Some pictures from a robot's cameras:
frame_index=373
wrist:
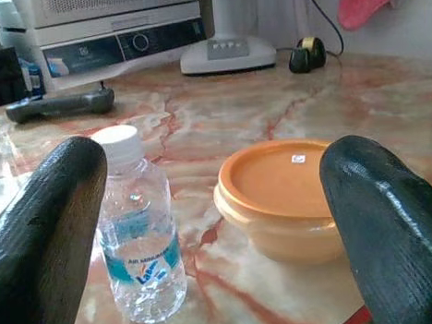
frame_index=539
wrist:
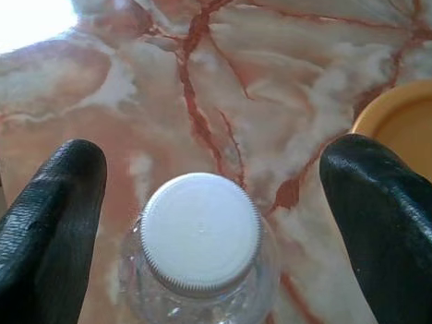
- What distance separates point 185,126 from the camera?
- 0.250 metres.
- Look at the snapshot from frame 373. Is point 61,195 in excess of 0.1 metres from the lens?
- No.
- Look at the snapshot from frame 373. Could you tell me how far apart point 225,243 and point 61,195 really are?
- 0.266 metres.
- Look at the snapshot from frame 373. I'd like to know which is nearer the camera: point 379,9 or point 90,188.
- Point 90,188.
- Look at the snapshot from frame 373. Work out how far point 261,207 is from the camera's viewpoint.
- 0.267 metres.
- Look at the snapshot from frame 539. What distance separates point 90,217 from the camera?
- 0.089 metres.
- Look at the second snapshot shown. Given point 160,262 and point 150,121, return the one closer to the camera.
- Point 160,262.
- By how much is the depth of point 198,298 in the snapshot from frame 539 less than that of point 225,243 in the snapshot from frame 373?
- 0.245 metres.
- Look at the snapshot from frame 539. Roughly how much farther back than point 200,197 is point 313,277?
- 0.123 metres.
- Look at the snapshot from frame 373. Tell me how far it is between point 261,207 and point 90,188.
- 0.191 metres.
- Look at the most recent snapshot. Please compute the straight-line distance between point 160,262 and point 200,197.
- 0.017 metres.
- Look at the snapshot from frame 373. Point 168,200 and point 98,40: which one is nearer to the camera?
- Point 168,200.
